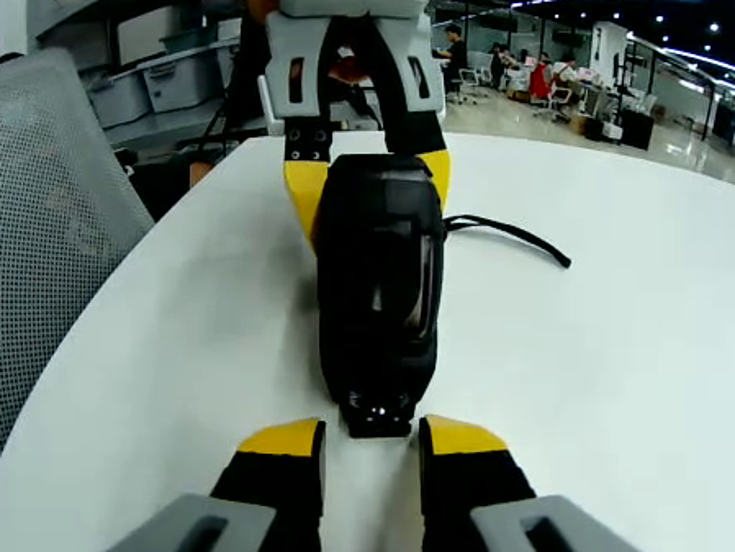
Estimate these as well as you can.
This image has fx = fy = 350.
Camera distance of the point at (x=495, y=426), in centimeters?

The point at (x=495, y=426) sits about 12.8 centimeters away.

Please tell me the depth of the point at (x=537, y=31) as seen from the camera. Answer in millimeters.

4328 millimeters.

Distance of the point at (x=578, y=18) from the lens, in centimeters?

The camera is 389.4 centimeters from the point at (x=578, y=18).

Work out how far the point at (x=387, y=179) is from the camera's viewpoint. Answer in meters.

Depth: 0.117 meters.

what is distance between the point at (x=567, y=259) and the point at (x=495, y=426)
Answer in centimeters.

Around 13.9 centimeters, point to point.

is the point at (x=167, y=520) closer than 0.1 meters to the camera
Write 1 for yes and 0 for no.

1

